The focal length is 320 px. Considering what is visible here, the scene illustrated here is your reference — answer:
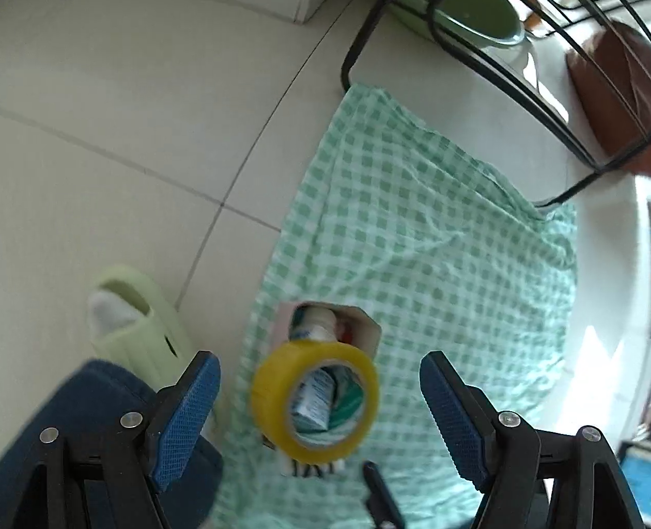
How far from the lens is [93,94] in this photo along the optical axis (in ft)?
1.146

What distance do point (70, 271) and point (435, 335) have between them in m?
0.519

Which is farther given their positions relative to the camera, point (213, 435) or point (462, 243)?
point (462, 243)

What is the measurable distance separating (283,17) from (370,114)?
0.272m

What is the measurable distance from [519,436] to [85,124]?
56.0 cm

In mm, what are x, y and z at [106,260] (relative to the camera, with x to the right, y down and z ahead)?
(-279, -7, 337)

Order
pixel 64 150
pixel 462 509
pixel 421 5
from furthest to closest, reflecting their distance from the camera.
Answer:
pixel 462 509
pixel 64 150
pixel 421 5

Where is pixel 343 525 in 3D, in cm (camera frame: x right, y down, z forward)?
(3.0, 38.6, 35.6)

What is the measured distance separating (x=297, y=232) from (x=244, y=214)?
7.2 centimetres

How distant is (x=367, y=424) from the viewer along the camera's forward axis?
257mm

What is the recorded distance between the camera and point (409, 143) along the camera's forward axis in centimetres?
45.5

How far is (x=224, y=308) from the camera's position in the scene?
37.6 cm

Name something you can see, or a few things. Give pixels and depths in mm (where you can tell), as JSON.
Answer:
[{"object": "green checked cloth", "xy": [424, 231], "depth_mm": 447}, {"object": "blue trouser leg", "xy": [89, 411]}, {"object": "yellow tape roll", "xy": [269, 386]}, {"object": "open cardboard box", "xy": [368, 329], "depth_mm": 315}]

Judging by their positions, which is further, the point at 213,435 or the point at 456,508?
the point at 456,508

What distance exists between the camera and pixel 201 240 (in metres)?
0.378

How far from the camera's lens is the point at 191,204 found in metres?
0.379

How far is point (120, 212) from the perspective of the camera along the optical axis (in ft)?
1.151

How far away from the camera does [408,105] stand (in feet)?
1.605
